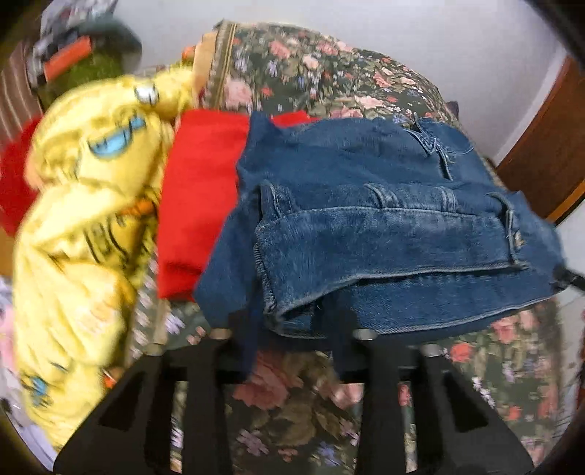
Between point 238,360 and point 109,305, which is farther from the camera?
point 109,305

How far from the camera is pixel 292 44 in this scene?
1.135 feet

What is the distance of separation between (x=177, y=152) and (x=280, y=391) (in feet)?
0.811

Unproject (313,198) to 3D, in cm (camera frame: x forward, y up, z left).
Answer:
(12.5, 2.1, -1.1)

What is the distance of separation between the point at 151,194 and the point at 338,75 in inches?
17.03

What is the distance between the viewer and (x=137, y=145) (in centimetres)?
18.8

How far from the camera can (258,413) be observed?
0.423ft

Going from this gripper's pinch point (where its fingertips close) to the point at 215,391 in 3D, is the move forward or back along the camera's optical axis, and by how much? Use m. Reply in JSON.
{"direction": "back", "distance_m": 0.080}

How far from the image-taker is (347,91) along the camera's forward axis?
1.250 ft

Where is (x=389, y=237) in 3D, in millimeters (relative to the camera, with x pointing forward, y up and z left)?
(121, -1, -56)

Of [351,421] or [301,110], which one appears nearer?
[351,421]

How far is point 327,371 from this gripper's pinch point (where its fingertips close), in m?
0.077

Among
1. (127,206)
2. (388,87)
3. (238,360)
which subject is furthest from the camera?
(388,87)

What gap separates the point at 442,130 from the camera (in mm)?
261

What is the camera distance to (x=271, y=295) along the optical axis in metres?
0.103

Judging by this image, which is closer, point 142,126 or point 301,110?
point 142,126

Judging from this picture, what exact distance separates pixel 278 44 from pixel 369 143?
1.060 feet

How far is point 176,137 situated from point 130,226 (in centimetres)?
11.6

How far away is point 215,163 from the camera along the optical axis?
0.210 metres

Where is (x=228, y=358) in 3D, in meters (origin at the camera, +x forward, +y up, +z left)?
(0.069, -0.044, 0.023)

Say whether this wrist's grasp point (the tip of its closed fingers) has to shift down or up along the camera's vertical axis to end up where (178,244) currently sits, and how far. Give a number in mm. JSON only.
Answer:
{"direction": "up", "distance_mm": 28}

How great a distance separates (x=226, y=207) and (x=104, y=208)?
13.0 cm

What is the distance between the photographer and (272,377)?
14.6 cm

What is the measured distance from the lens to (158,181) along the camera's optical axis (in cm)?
22.5

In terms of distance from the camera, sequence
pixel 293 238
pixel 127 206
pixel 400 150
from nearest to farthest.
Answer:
pixel 293 238, pixel 127 206, pixel 400 150

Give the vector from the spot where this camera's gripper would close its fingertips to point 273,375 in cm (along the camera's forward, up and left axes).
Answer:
(1.7, -7.2, 1.5)

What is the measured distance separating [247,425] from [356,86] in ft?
1.852
